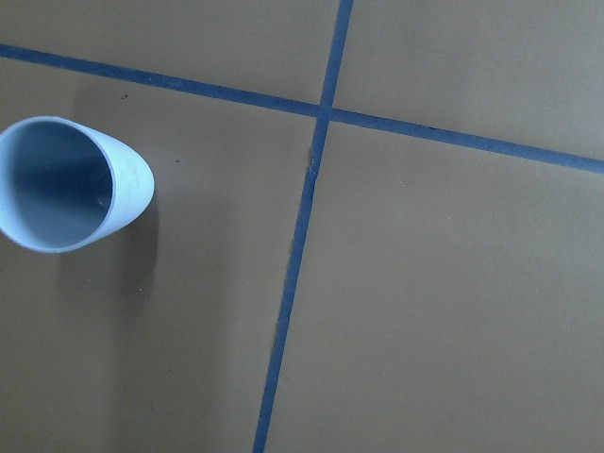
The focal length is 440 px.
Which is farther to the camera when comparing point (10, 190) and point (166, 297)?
point (166, 297)

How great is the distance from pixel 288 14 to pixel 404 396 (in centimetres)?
33.0

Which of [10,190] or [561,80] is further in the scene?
[561,80]

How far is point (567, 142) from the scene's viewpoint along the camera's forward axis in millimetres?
355

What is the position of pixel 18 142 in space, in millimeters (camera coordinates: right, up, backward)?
(-168, 49, -257)

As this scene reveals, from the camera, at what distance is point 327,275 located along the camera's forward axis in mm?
365

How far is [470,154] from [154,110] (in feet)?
0.845

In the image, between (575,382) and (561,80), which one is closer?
(561,80)

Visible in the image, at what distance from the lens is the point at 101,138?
0.859 ft

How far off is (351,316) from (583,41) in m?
0.290

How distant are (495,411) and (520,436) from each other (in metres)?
0.032

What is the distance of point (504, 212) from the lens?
0.360 meters

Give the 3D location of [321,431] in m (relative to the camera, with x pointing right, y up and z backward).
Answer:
(0.016, -0.179, -0.378)

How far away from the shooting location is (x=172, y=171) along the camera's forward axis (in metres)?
0.355

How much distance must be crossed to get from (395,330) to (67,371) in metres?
0.281

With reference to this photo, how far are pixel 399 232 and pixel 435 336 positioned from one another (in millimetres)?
94

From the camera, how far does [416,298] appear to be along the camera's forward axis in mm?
367

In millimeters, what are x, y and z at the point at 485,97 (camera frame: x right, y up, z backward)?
(147, 102, -351)

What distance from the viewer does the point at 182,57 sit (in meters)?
0.345

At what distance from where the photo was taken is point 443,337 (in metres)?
0.371

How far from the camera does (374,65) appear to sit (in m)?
0.347

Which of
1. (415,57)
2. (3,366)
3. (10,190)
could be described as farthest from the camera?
(3,366)

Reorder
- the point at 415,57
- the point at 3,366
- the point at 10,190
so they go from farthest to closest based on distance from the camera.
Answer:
1. the point at 3,366
2. the point at 415,57
3. the point at 10,190
